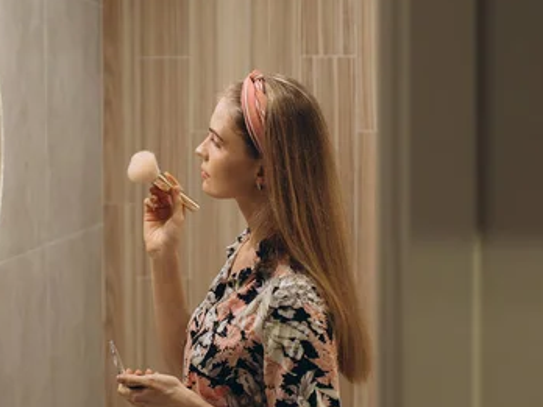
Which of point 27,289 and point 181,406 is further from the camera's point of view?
point 27,289

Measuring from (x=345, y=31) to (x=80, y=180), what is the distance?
40.3 inches

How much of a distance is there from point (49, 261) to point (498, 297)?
7.28 ft

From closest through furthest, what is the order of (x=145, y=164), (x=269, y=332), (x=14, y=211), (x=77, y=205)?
(x=269, y=332), (x=145, y=164), (x=14, y=211), (x=77, y=205)

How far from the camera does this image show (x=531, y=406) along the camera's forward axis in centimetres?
54

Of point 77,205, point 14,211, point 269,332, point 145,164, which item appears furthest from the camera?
point 77,205

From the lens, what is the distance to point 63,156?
9.02 ft

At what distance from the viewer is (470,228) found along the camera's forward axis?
0.53 metres

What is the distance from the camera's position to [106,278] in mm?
3203

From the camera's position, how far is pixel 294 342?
4.60 ft

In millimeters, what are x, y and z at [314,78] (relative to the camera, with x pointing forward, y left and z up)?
(3118, -147, 429)

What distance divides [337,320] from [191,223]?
5.69ft

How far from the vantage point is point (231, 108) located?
1.59 metres

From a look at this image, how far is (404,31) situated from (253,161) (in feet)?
3.49

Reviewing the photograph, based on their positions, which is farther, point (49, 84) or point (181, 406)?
point (49, 84)

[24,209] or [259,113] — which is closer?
[259,113]

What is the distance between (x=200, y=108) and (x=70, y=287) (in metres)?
0.77

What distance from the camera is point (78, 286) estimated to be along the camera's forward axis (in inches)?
115

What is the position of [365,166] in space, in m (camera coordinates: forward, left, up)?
(3.13, -0.32, 0.13)

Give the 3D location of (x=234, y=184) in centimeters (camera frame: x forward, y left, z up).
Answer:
(159, 6, 3)

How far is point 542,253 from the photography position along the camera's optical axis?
54 centimetres

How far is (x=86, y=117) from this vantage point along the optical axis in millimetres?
2998

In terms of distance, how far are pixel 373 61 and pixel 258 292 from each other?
70.9 inches
